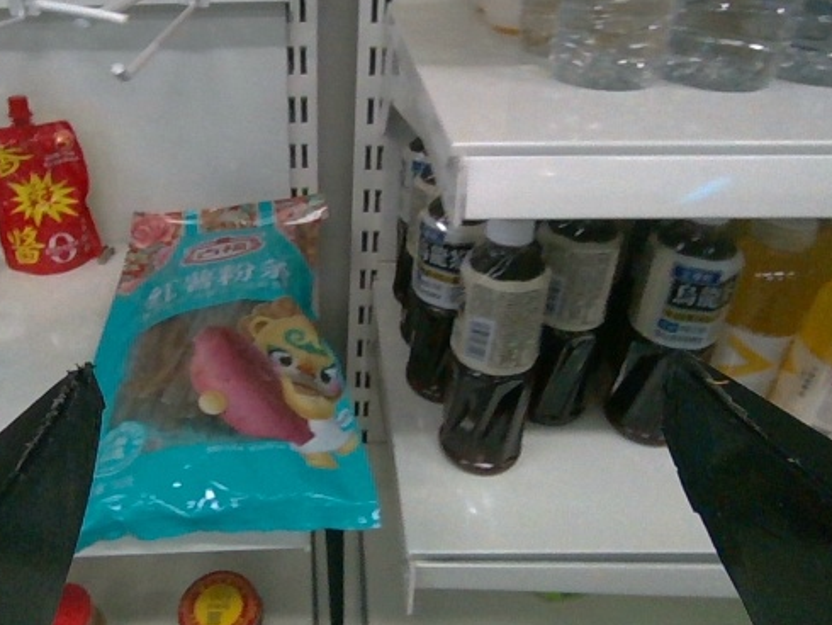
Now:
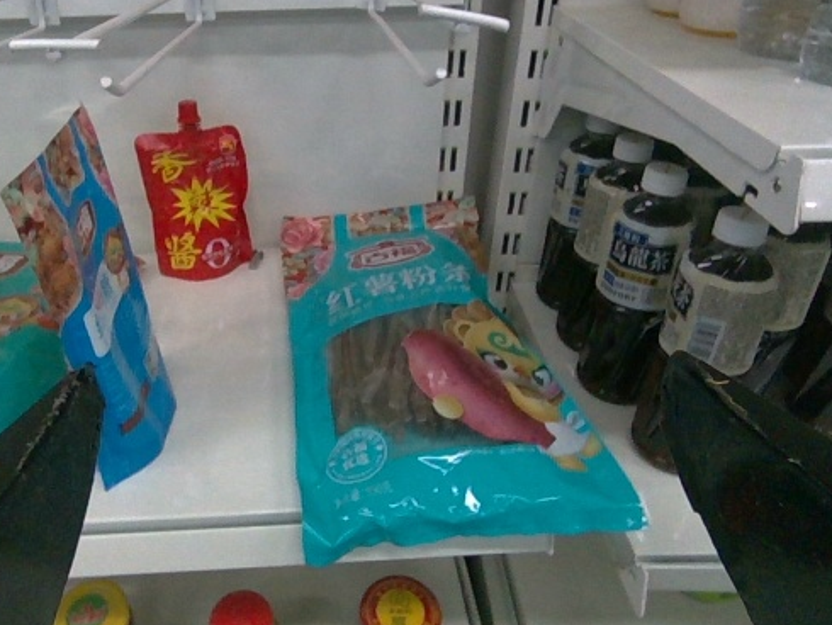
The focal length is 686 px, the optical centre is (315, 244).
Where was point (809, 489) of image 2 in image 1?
on the gripper
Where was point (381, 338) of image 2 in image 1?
[181, 334]
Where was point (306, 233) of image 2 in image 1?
[157, 229]
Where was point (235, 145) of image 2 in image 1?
[71, 140]
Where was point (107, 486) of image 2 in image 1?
out of view
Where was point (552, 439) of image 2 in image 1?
[311, 436]
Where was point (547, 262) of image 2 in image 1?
[398, 260]
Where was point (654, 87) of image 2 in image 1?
[414, 84]
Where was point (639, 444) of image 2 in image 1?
[442, 442]
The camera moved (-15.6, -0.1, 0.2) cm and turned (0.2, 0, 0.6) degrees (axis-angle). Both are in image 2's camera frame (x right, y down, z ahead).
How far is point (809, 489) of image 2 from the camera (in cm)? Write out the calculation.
Same point in image 1: it moves with the camera, so can't triangulate
Depth ≈ 7.5 cm
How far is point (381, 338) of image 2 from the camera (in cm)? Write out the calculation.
Same point in image 1: (181, 334)
Lens distortion: small
Without the rotation = (181, 334) rotated by (-0.2, 0, -0.6) degrees = (182, 338)
Parallax in x = 182 - 381 = -199 px
Pixels from centre = 182 - 315 = -133 px
Depth = (focal length * move right - pixels from centre * move ahead) / parallax = (686 * (-15.6) - (-133) * 0.2) / (-199) = (-10701.6 - (-26.6)) / (-199) = -10675 / (-199) = 53.6 cm
